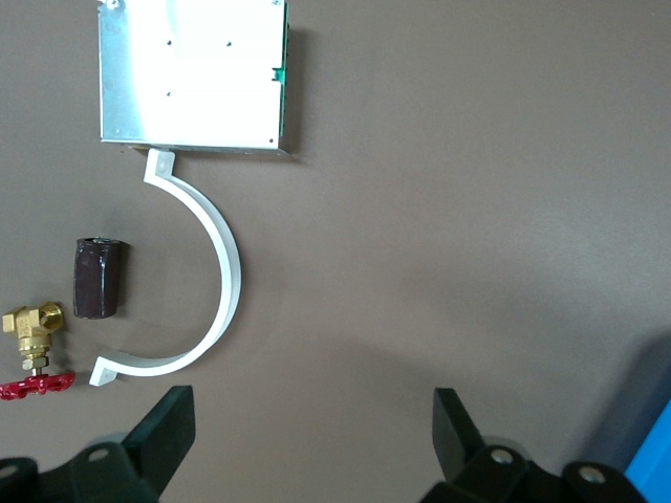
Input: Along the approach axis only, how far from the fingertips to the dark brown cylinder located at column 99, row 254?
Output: ~15.4cm
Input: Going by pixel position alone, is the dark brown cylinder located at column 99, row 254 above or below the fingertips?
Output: Above
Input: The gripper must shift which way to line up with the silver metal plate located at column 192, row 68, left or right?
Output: Left
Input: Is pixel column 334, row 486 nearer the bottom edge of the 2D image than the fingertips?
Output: Yes
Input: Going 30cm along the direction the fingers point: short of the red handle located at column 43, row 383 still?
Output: No
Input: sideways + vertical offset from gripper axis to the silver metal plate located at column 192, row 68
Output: 8.9cm left / 17.9cm up
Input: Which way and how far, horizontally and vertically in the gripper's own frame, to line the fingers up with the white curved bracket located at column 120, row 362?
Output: 16.7cm left / 3.8cm down
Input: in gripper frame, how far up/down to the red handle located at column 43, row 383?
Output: 5.1cm down
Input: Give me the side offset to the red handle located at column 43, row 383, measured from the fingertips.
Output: 22.2cm left
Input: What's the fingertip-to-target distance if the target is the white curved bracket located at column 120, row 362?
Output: ~23.5cm
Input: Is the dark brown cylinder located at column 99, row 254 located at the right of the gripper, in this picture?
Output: No
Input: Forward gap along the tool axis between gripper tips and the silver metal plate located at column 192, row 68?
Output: ~12.4cm
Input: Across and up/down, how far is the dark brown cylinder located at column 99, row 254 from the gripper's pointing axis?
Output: 17.6cm left / 5.0cm up
